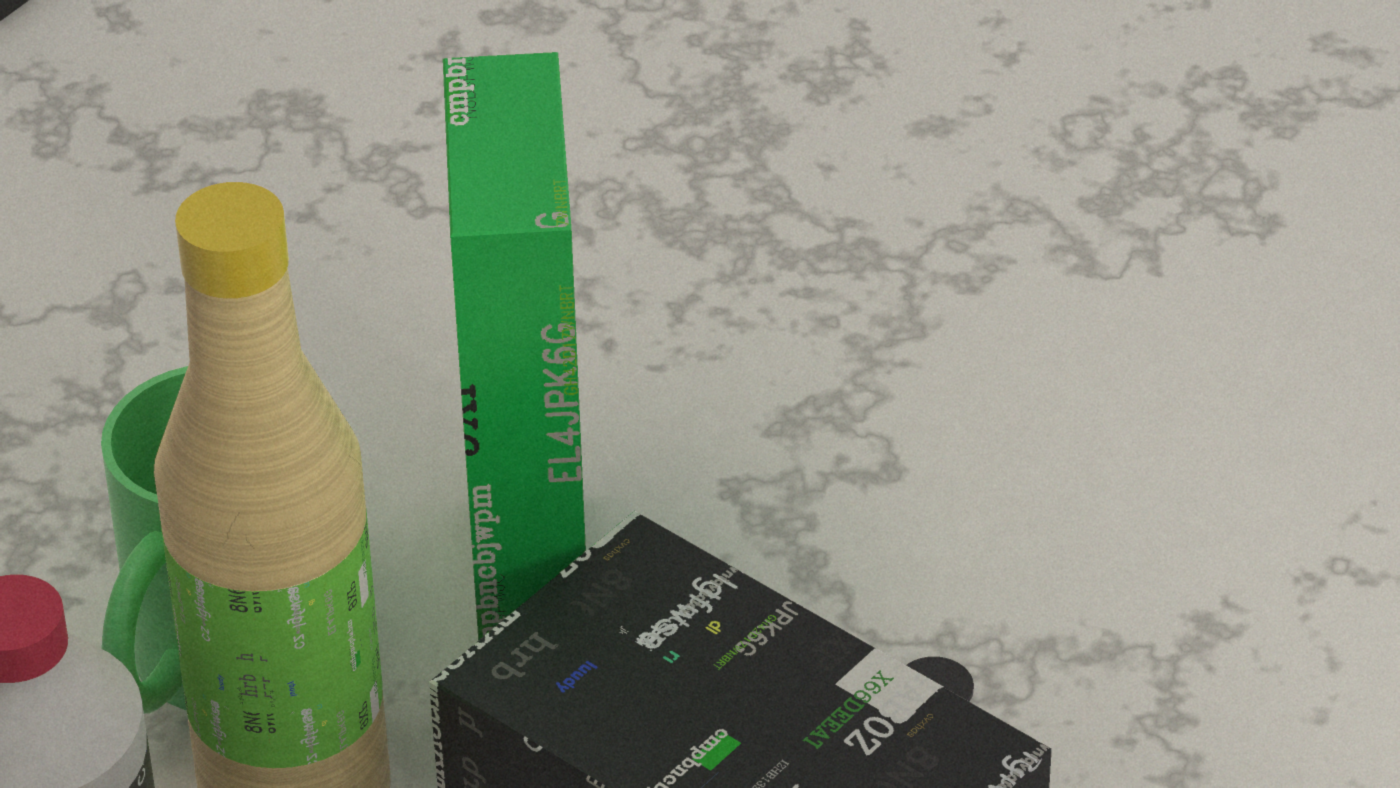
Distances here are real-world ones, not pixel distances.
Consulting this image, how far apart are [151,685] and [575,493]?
0.476 ft

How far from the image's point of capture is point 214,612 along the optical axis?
4.103 ft

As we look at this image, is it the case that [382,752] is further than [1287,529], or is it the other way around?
[1287,529]

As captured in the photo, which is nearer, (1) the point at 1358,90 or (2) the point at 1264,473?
(2) the point at 1264,473

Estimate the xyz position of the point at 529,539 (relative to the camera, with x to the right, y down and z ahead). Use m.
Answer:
(-0.053, 0.045, 1.332)

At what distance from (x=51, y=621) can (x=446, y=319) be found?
330 mm

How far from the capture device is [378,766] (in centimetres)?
131.9

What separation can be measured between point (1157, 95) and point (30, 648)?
0.562 metres

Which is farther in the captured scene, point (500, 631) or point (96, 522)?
point (96, 522)

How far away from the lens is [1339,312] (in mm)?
1497

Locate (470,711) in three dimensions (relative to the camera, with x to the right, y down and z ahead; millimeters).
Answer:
(-69, 95, 1285)

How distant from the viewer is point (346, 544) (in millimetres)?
1247

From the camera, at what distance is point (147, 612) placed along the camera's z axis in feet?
4.404

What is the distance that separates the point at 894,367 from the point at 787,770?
0.252 meters

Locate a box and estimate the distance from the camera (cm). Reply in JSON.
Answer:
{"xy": [514, 323], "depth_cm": 127.2}

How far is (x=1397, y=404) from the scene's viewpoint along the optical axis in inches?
57.56

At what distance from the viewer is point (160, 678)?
1337 mm

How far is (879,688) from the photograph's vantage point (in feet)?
4.218
